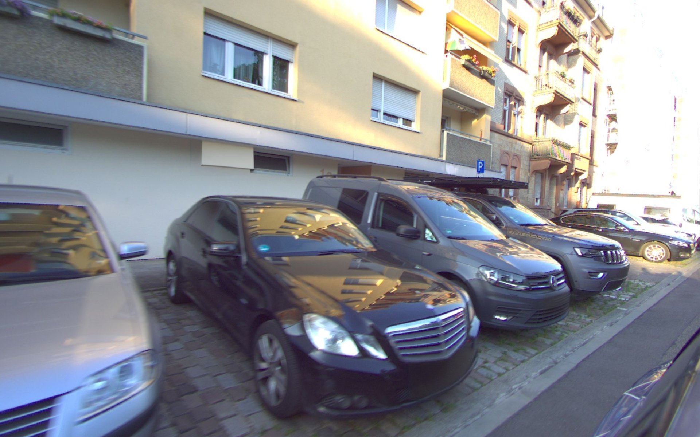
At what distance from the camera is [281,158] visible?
9.54 metres

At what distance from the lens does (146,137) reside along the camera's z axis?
24.1 feet

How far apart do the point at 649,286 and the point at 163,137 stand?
10.6 metres

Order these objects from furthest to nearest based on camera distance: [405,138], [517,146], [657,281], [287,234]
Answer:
[517,146], [405,138], [657,281], [287,234]

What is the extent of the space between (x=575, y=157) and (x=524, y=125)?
587 centimetres

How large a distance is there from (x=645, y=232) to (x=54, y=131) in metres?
16.4

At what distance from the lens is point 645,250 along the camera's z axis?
12255 millimetres

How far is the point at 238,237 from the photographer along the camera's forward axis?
13.6 feet

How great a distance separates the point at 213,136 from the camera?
24.5ft

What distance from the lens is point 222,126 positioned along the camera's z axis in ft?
24.8

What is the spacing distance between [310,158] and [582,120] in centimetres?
2032

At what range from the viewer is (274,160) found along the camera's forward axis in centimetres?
946

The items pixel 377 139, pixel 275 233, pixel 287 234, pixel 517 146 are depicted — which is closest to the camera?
pixel 287 234

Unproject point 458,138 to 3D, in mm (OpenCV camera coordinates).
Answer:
(4303, -2789, 13811)

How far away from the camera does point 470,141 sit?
14448 millimetres

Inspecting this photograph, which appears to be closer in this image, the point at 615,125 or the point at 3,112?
the point at 3,112

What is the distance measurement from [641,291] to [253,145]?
8.70 metres

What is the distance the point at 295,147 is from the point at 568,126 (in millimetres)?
20312

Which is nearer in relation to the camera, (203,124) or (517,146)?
(203,124)

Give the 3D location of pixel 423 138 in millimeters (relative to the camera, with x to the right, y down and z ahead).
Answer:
(2814, -2641, 13021)

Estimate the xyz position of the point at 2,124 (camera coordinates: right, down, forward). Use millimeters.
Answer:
(-5745, -1454, 6058)

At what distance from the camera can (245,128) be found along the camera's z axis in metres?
7.90

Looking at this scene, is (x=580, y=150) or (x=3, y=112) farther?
(x=580, y=150)
